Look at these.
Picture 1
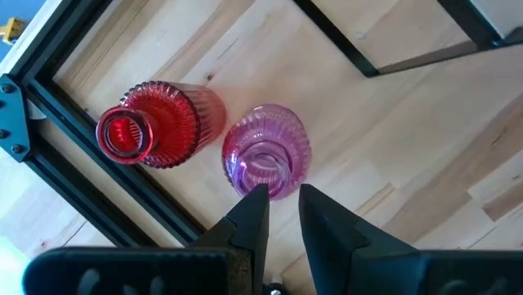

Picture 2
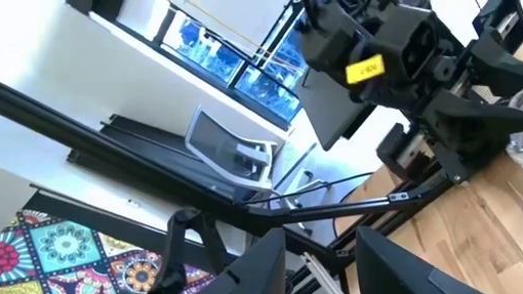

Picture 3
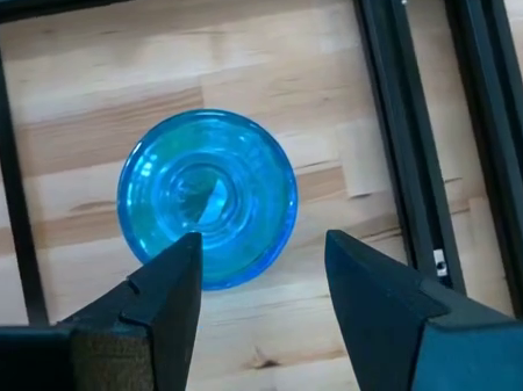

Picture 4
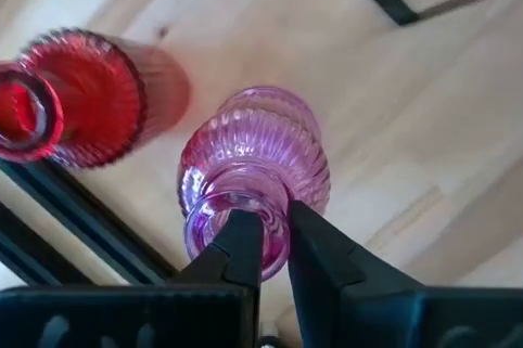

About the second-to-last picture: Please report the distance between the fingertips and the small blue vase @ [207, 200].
about 3.8 centimetres
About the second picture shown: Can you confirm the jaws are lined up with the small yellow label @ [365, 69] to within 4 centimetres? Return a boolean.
false
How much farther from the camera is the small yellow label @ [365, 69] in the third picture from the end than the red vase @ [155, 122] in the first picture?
18.1 centimetres
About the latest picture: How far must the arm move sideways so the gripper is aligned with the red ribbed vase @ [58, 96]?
left: 6.7 centimetres
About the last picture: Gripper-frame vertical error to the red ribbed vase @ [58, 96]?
up: 3.6 centimetres
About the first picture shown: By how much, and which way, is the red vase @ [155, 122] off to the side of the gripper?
left: 6.8 centimetres
